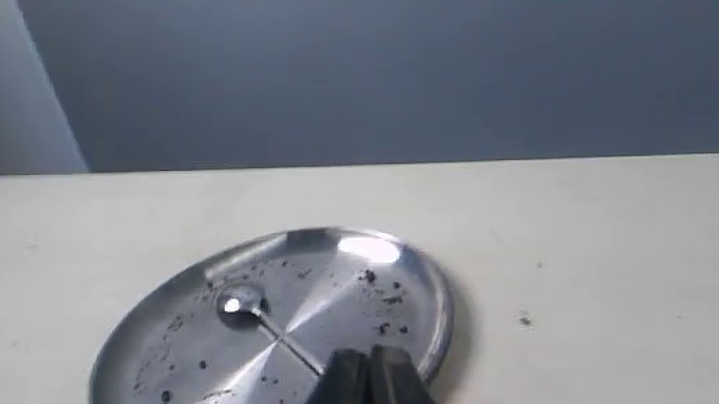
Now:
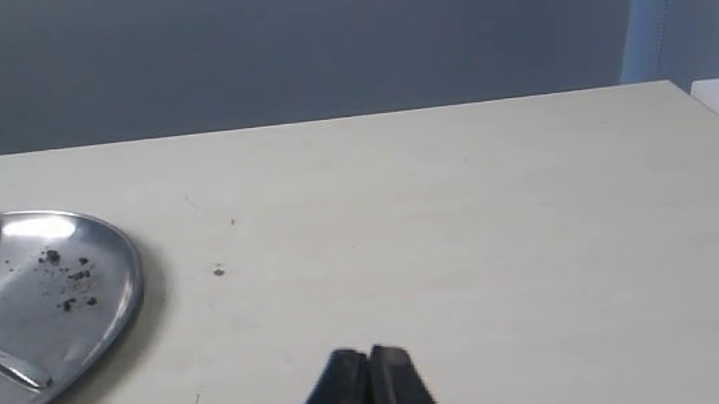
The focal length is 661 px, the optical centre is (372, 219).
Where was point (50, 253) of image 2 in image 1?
[367, 273]
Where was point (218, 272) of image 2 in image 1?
[524, 321]
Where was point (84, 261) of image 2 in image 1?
[396, 286]
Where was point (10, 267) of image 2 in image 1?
[334, 281]
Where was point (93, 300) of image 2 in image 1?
[405, 329]
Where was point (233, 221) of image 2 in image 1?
[539, 266]
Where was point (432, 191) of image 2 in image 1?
out of view
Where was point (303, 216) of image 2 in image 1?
[617, 271]
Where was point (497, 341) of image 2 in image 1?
out of view
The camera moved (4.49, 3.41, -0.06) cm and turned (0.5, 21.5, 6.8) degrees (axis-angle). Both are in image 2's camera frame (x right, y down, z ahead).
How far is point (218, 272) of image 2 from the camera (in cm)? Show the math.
In image 1: (524, 321)
Lens distortion: small
Without the rotation = (524, 321) rotated by (-0.5, -21.5, -6.8) degrees = (284, 321)
Disparity in x = 284 - 218 = 66 px
Pixels from centre = 284 - 372 = -88 px
Depth = (focal length * move right - pixels from centre * move ahead) / disparity = (661 * 4.49 - (-88) * (-0.06)) / 66 = (2967.89 - 5.28) / 66 = 2962.61 / 66 = 44.9 cm
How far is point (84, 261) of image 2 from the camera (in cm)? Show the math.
In image 1: (396, 286)
Lens distortion: small
Without the rotation = (396, 286) rotated by (-0.5, -21.5, -6.8) degrees = (148, 308)
Disparity in x = 148 - 84 = 64 px
Pixels from centre = 148 - 372 = -224 px
Depth = (focal length * move right - pixels from centre * move ahead) / disparity = (661 * 4.49 - (-224) * (-0.06)) / 64 = (2967.89 - 13.44) / 64 = 2954.45 / 64 = 46.2 cm
